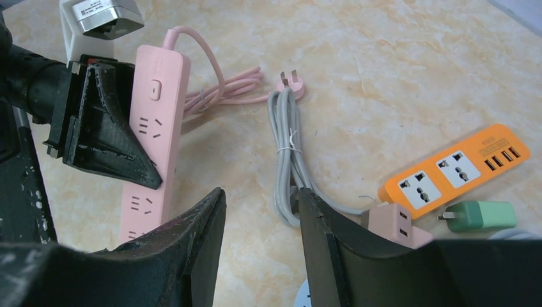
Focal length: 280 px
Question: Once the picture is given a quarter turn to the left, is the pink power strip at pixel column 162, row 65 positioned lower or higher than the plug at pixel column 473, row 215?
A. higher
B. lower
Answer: B. lower

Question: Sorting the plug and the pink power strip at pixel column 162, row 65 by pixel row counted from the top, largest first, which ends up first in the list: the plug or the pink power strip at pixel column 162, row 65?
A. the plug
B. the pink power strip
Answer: A. the plug

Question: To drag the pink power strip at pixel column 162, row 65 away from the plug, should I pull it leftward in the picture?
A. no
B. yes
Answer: B. yes

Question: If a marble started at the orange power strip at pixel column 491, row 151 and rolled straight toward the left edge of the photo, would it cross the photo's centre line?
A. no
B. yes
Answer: B. yes

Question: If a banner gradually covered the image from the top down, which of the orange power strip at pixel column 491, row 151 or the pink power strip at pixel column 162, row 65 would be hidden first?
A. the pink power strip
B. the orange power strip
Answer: A. the pink power strip

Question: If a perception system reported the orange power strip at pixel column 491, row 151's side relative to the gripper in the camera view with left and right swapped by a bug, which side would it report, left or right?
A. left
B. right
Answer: A. left

